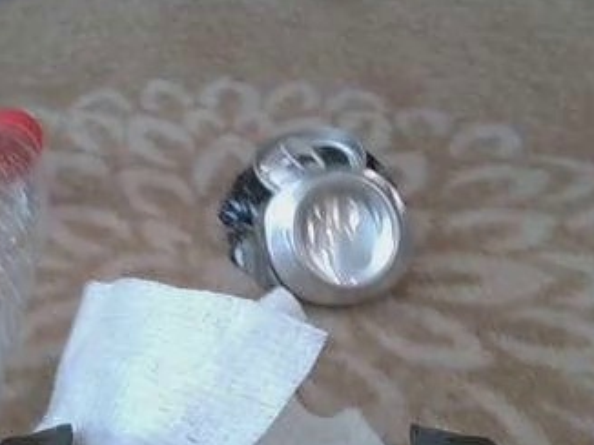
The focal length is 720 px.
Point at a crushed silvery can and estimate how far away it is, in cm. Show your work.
Position in the image: (316, 223)
Endpoints: (229, 245), (399, 195)
Apparent size = √((399 − 229)² + (245 − 195)²) = 177 px
Real size ≈ 7.9 cm
Depth = focal length × real size ÷ apparent size = 720 × 7.9 ÷ 177 = 32.1 cm
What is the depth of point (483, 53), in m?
0.53
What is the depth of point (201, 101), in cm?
46.7
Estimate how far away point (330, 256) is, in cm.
29.4
